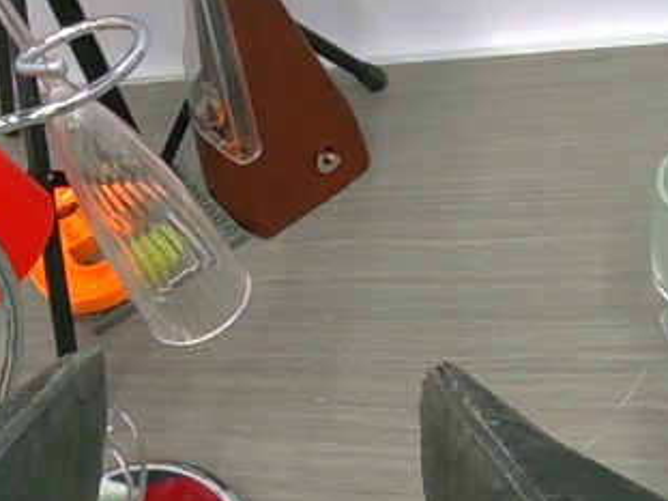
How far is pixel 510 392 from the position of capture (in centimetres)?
54.7

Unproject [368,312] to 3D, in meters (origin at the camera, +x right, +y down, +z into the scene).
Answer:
(0.021, 0.041, 0.609)

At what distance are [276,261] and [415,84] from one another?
0.679 feet

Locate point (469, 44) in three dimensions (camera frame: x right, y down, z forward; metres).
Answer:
(0.112, -0.172, 0.792)

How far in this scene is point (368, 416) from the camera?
55.5cm

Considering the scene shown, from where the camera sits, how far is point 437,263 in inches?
24.66

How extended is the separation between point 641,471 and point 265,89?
1.073ft

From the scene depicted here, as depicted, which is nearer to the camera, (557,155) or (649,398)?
(649,398)

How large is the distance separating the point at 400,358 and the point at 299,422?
0.074 metres

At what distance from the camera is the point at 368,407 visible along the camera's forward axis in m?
0.558

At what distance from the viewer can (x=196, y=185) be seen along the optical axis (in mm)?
716

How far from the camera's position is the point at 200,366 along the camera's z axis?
60.7 cm

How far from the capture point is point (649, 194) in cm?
63.0

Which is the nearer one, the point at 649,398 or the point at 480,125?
the point at 649,398

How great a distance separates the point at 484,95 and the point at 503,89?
0.016 meters

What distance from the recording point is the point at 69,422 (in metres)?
0.122

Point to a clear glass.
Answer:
(155, 218)

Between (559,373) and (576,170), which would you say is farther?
(576,170)
